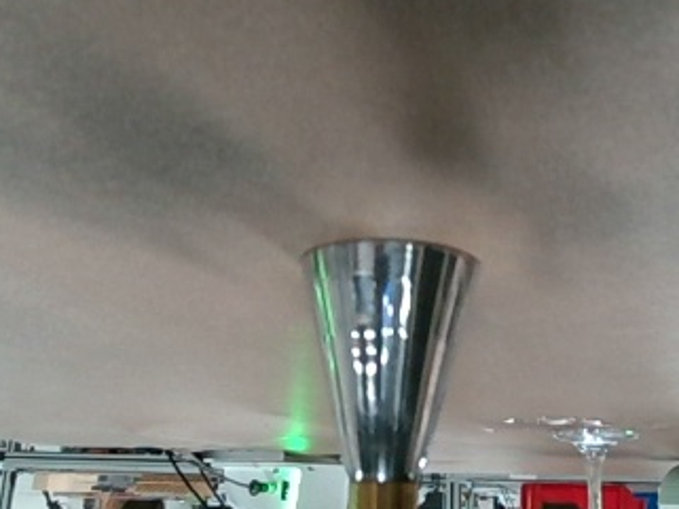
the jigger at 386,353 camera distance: 6.9 inches
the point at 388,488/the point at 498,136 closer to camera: The point at 498,136
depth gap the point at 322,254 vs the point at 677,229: 1.0 inches
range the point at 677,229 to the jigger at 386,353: 2.6 inches
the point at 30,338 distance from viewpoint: 11.9 inches
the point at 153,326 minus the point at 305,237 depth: 3.9 inches
